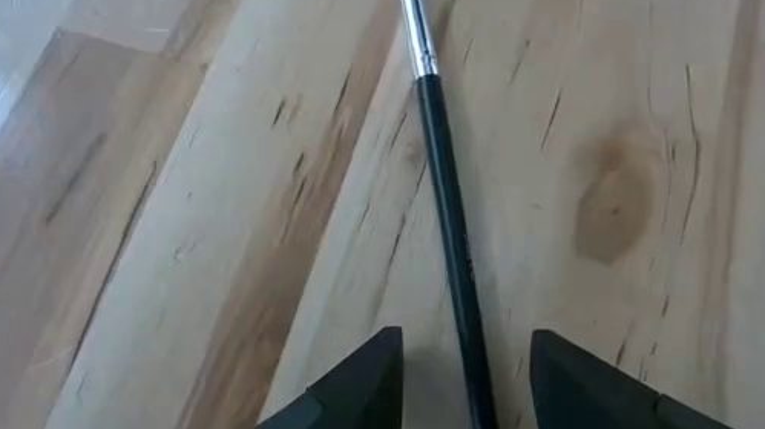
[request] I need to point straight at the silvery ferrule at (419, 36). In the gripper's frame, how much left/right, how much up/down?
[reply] left by 1.3 centimetres, up by 6.9 centimetres
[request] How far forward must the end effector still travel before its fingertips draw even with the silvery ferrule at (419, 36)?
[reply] about 4.7 centimetres
